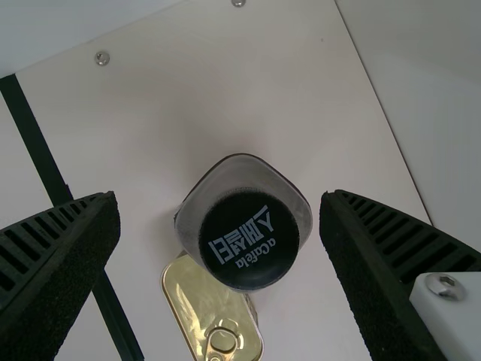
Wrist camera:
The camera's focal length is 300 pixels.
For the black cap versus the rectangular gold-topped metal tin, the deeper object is the rectangular gold-topped metal tin.
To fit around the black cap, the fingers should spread 37 mm.
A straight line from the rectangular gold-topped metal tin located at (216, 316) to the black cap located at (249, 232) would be 145 mm long.
